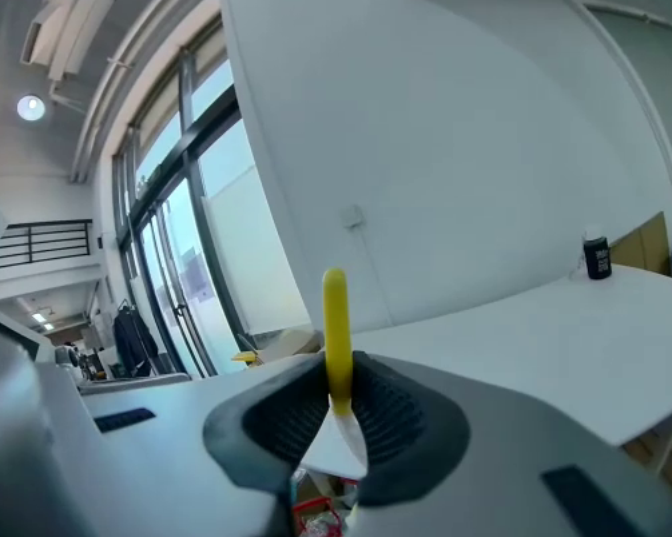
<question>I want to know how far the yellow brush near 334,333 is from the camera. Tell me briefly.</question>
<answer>That's 9.8 centimetres.</answer>
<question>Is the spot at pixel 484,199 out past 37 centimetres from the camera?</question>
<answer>yep</answer>
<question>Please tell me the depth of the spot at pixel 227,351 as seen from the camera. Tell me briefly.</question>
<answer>Its depth is about 174.3 centimetres.</answer>
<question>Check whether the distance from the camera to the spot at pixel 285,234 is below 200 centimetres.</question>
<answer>yep</answer>
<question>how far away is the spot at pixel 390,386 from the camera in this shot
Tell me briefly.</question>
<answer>That's 7.6 centimetres.</answer>
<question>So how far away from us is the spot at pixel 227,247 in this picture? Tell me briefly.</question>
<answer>152.3 centimetres, roughly.</answer>
